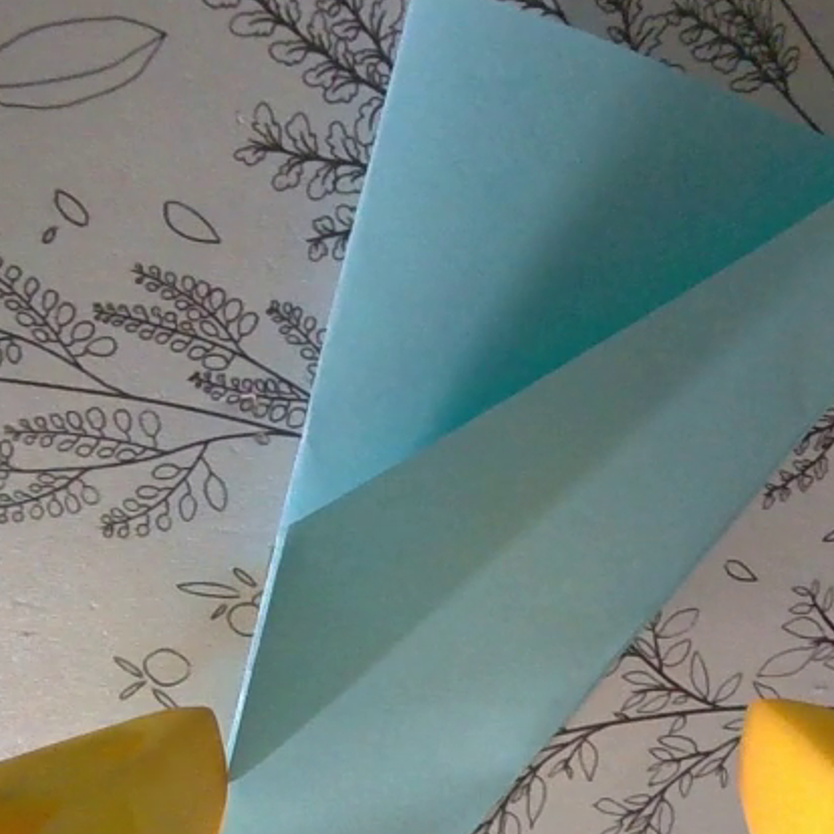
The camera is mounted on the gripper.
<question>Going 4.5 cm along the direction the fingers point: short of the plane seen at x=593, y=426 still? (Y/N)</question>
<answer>N</answer>
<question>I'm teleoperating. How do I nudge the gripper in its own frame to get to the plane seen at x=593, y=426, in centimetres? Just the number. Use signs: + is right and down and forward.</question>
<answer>(1.4, -3.3, 2.0)</answer>
